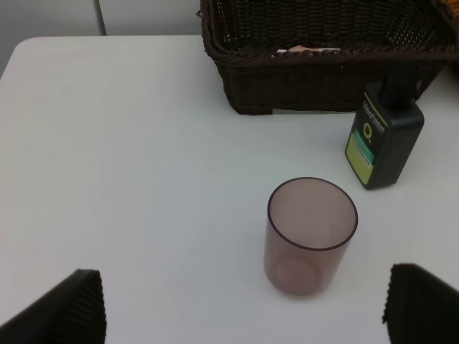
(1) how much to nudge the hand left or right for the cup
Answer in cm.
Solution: Estimate: 6.8 cm to the right.
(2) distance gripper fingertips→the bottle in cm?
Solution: Roughly 31.1 cm.
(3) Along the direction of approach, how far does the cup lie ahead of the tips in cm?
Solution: About 23.4 cm, forward only.
